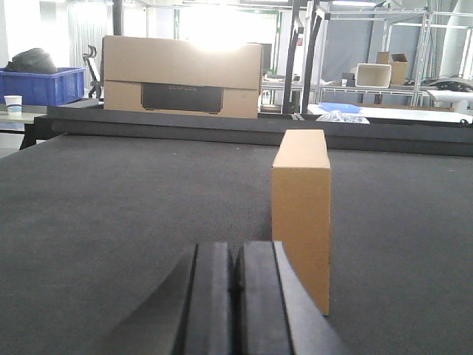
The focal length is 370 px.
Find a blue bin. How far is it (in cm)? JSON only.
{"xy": [44, 83], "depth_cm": 171.7}
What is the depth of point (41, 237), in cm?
49.7
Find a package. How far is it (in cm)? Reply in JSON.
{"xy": [301, 208], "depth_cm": 33.6}
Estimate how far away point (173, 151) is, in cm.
98.0
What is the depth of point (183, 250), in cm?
48.0
